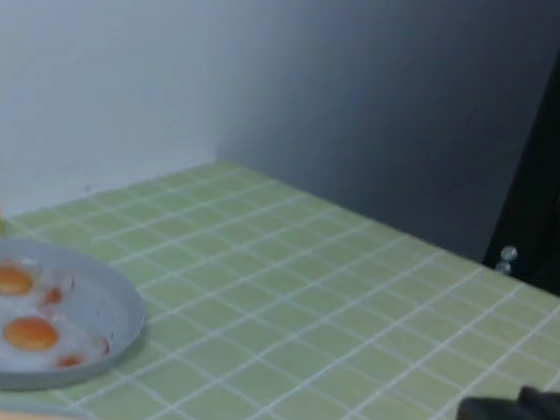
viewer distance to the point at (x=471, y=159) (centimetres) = 176.3
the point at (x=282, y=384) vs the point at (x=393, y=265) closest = point at (x=282, y=384)
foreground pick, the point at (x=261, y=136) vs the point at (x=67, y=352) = point at (x=67, y=352)
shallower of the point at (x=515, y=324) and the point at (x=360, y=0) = point at (x=515, y=324)
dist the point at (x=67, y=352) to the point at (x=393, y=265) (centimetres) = 36.3
